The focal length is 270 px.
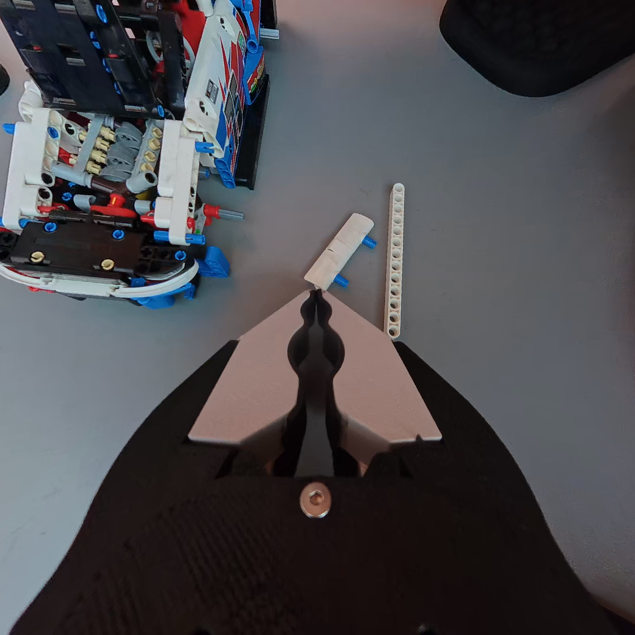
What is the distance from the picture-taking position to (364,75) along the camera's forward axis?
21.0 cm

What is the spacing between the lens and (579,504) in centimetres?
13.5

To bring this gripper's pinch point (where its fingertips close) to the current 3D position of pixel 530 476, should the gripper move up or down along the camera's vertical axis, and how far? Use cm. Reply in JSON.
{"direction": "down", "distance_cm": 9.7}

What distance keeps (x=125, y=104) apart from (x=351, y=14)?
221mm

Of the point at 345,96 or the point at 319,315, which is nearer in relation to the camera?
the point at 319,315

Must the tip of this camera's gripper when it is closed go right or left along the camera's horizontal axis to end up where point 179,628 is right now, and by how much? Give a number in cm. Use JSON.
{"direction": "left", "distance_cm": 1.9}

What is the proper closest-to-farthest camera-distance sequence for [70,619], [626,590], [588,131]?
1. [70,619]
2. [626,590]
3. [588,131]

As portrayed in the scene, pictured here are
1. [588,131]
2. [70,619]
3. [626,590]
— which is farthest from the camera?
[588,131]

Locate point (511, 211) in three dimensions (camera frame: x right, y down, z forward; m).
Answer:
(0.132, -0.072, 0.181)

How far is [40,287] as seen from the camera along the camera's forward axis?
129 mm

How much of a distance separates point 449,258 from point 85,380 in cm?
22.3

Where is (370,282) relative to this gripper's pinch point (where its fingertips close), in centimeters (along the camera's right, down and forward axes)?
(3.3, -0.7, 1.2)

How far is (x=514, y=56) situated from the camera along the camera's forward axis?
198 mm

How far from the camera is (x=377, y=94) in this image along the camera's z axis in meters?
0.205

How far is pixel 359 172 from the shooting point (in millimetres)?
186

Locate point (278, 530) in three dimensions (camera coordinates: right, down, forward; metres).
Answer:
(-0.007, 0.037, 0.046)

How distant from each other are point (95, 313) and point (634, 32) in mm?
435

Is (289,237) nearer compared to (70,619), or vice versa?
(70,619)

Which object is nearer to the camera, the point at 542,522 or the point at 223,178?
the point at 542,522

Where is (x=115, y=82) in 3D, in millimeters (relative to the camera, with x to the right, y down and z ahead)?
(-94, -109, 123)

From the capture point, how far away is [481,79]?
212 mm

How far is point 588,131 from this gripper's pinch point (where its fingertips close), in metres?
0.246

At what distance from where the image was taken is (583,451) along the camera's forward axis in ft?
0.465

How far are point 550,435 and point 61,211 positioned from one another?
10.90 inches

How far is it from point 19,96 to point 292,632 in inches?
13.08

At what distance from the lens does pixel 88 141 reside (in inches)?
5.57

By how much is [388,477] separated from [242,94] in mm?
225
